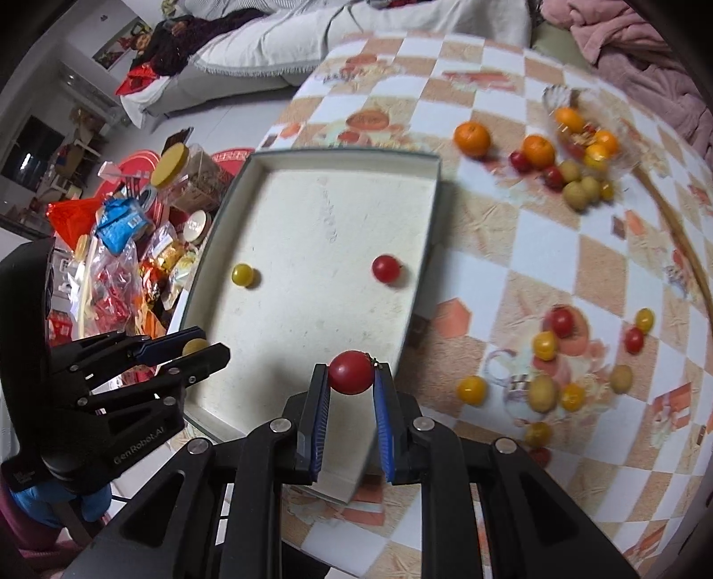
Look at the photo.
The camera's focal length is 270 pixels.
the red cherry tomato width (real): 2.0 cm
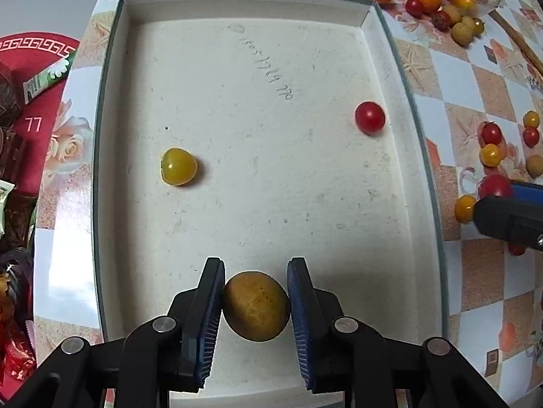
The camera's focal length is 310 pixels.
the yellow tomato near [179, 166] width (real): 2.3 cm
